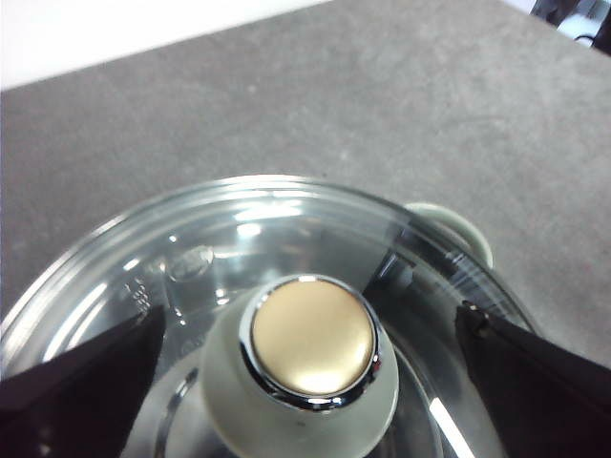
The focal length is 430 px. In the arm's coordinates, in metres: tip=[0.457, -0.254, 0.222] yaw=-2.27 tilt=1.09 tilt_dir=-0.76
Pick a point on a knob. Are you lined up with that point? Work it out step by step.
Knob: at (310, 348)
Going straight down, the gripper lands at: (307, 338)
Gap right in the picture: about 0.001 m
Gap up in the picture: about -0.003 m
Picture right, in the arm's axes = (cos(yaw), sin(yaw)) = (cos(-2.27), sin(-2.27)) = (-0.644, -0.765)
Picture up, in the arm's axes = (-sin(yaw), cos(yaw)) = (0.765, -0.644)
Move = gap right * picture right + gap up * picture up = 0.001 * (-0.644, -0.765) + (-0.003) * (0.765, -0.644) = (-0.003, 0.001) m
New position = tip + move = (0.457, -0.254) + (-0.003, 0.001) = (0.454, -0.253) m
Distance to move = sqrt((-0.003)^2 + 0.001^2) = 0.003 m
Lined up (within 0.02 m)? 0.003 < 0.02, so yes
